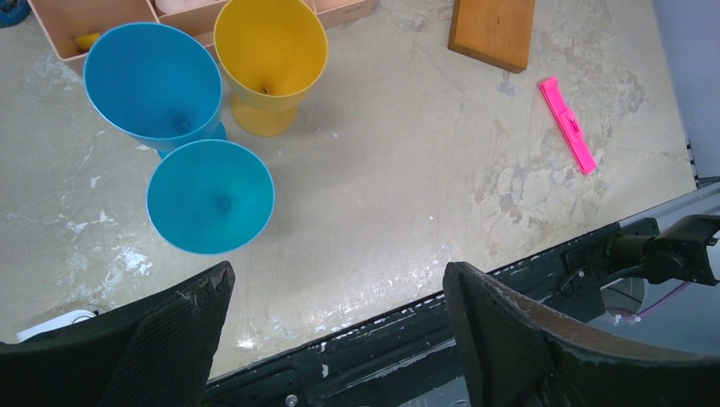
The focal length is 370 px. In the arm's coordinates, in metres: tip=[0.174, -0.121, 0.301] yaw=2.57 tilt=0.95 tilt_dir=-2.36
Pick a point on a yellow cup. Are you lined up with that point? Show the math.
Yellow cup: pixel (271, 38)
Going straight down, the gripper lands at: (283, 248)
Gap right in the image ≈ -0.027 m
Gap up in the image ≈ 0.190 m
Image right, in the arm's axes = (cos(yaw), sin(yaw)) = (cos(2.57), sin(2.57)) = (-0.841, 0.541)
Image up, in the arm's axes = (-sin(yaw), cos(yaw)) = (-0.541, -0.841)
Move = gap right · image right + gap up · image up = -0.027 · (-0.841, 0.541) + 0.190 · (-0.541, -0.841) = (-0.080, -0.174) m
New position = tip + move = (0.174, -0.121) + (-0.080, -0.174) = (0.094, -0.295) m
Distance to move = √((-0.080)² + (-0.174)²) = 0.192 m
Lined up (within 0.02 m)? 0.192 ≥ 0.02, so no
